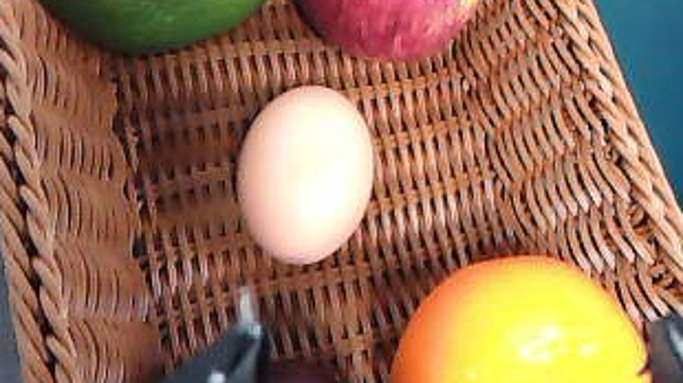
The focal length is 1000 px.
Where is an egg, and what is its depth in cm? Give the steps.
Location: (305, 152)
Edge pixels: (305, 86), (305, 263)
Size in pixels = 263 - 86 = 177 px
True size ~ 5.8 cm
Distance = focal length * true size / size in pixels = 1000 * 5.8 / 177 = 32.8 cm
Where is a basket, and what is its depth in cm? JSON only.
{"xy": [512, 137], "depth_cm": 37.1}
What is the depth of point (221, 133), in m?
0.354
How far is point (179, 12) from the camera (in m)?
0.329
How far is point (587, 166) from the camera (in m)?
0.345
